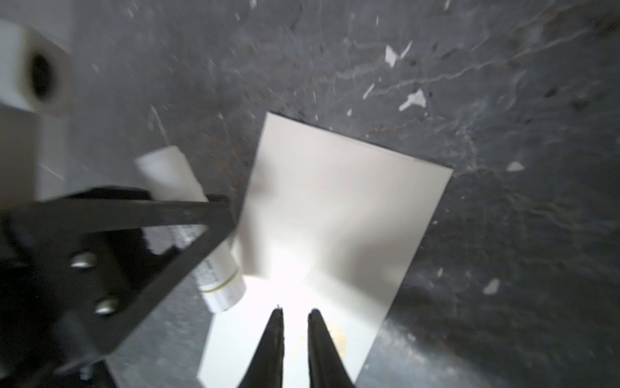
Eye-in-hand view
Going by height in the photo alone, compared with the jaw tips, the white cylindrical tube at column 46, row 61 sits higher.
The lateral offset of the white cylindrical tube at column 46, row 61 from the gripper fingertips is 4.5 inches to the left.
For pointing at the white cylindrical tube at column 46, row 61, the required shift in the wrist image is up.
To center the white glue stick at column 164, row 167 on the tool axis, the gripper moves 2.6 inches to the left and 1.9 inches up.
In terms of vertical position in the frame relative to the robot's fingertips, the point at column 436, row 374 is further down.
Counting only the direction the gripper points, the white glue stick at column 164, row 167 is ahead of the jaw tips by 1.8 inches.
